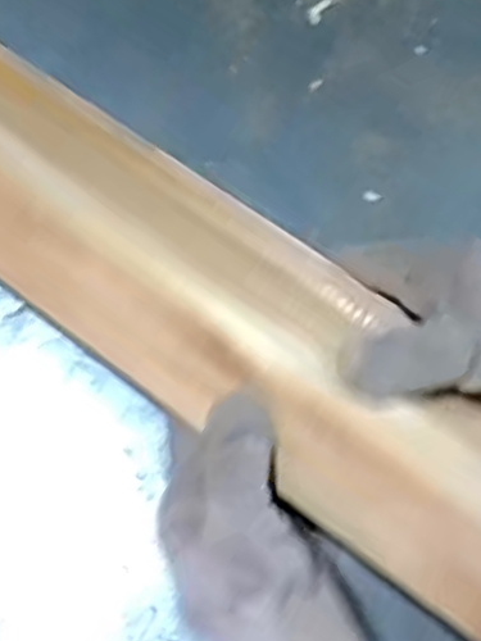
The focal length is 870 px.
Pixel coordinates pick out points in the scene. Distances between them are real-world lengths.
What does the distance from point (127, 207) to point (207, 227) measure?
0.039 metres

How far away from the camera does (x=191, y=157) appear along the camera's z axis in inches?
21.55

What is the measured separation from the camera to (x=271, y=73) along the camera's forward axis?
0.560m

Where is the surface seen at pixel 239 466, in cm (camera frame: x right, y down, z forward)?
(-0.1, 6.1, 36.5)

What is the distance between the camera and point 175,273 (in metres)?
0.389

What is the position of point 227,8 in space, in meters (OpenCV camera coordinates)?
(-0.009, -0.205, 0.574)

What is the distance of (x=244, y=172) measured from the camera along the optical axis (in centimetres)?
54.3

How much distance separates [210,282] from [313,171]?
0.588 feet

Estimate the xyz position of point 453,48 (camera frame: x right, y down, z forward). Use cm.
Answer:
(13.8, -17.7, 57.0)

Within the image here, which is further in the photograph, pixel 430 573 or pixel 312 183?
pixel 312 183

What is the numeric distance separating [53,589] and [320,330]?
208mm

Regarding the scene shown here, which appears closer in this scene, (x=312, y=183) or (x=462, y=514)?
(x=462, y=514)

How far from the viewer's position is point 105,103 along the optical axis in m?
0.553

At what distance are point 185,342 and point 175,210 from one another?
0.078m

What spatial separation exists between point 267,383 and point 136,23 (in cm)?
30.8

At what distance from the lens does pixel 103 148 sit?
446 millimetres

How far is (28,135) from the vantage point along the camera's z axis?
43.1cm

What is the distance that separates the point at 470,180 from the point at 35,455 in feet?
1.021

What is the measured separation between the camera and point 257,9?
1.883 feet

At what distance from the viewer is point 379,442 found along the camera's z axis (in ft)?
1.139
